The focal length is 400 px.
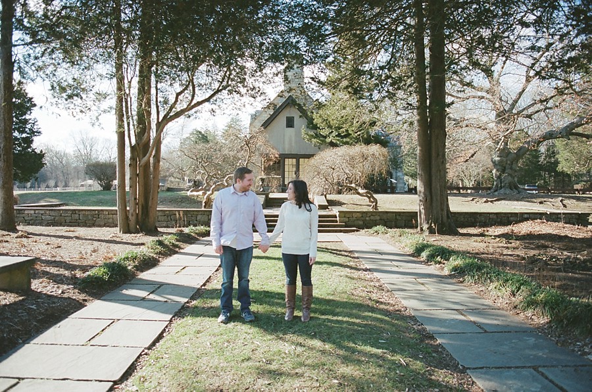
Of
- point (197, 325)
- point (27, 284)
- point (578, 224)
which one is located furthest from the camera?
point (578, 224)

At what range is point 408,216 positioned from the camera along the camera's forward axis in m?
13.8

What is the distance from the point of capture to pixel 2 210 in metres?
10.5

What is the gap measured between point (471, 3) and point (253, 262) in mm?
6334

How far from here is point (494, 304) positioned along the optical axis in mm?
5105

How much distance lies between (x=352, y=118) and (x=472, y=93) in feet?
35.3

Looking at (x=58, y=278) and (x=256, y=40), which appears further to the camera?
(x=256, y=40)

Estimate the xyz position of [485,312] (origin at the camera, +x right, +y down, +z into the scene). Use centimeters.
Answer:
(228, 140, 476)

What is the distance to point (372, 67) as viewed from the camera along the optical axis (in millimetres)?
10141

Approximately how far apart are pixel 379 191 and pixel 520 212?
49.7 ft

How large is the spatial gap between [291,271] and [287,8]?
6.67m

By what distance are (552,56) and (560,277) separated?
395cm

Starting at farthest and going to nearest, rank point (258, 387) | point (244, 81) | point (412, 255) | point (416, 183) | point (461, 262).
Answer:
point (416, 183) → point (244, 81) → point (412, 255) → point (461, 262) → point (258, 387)

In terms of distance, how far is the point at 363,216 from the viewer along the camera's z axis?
13.8 meters

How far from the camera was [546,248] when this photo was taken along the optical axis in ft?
29.5

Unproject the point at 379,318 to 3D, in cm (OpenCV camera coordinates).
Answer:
(94, 138, 446)

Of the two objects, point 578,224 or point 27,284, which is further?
point 578,224

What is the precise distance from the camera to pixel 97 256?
754cm

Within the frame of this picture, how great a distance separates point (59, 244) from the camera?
8859mm

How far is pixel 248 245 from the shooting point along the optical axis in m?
4.32

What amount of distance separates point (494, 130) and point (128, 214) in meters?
15.4

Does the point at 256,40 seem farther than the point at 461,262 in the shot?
Yes

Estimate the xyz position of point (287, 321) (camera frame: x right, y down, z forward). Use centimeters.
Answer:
(-9, 135, 427)
